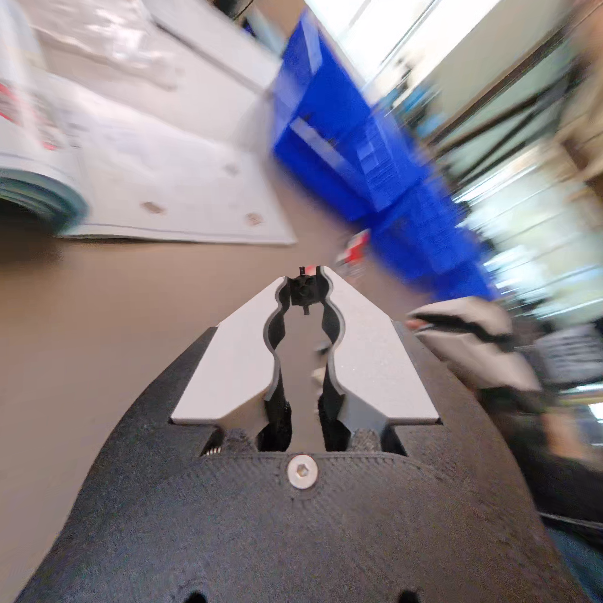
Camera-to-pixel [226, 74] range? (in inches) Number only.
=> 14.0
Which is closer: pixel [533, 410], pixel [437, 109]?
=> pixel [533, 410]
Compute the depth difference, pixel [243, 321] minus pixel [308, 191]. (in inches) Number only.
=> -10.8
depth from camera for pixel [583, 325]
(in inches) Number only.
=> 8.0
